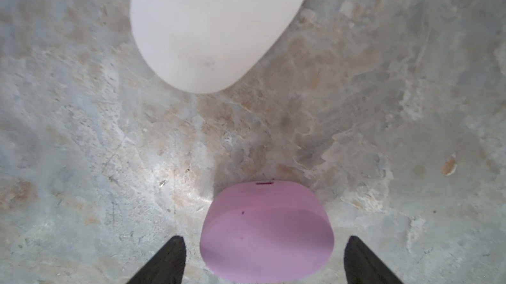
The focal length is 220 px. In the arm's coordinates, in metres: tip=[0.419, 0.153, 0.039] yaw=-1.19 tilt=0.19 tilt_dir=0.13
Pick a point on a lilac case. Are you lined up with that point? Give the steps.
Lilac case: at (263, 254)
Spot straight below the gripper: (262, 245)
Gap right in the image ≈ 0.000 m
Gap up in the image ≈ -0.001 m
Image right, in the arm's axes = (cos(yaw), sin(yaw)) = (cos(-1.19), sin(-1.19)) = (0.372, -0.928)
Image up, in the arm's axes = (-sin(yaw), cos(yaw)) = (0.928, 0.372)
Move = gap right · image right + gap up · image up = 0.000 · (0.372, -0.928) + (-0.001) · (0.928, 0.372) = (-0.001, 0.000) m
Target = tip + move = (0.419, 0.153) + (-0.001, 0.000) = (0.418, 0.153) m
Distance to move = √((-0.001)² + 0.000²) = 0.001 m
Lined up (within 0.02 m)? 0.001 < 0.02, so yes
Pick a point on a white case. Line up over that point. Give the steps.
White case: at (219, 5)
Spot straight below the gripper: (262, 245)
Gap right in the image ≈ -0.014 m
Gap up in the image ≈ 0.089 m
Image right, in the arm's axes = (cos(yaw), sin(yaw)) = (cos(-1.19), sin(-1.19)) = (0.372, -0.928)
Image up, in the arm's axes = (-sin(yaw), cos(yaw)) = (0.928, 0.372)
Move = gap right · image right + gap up · image up = -0.014 · (0.372, -0.928) + 0.089 · (0.928, 0.372) = (0.077, 0.046) m
Target = tip + move = (0.419, 0.153) + (0.077, 0.046) = (0.496, 0.199) m
Distance to move = √(0.077² + 0.046²) = 0.090 m
Lined up to begin with (within 0.02 m)? 0.090 ≥ 0.02, so no
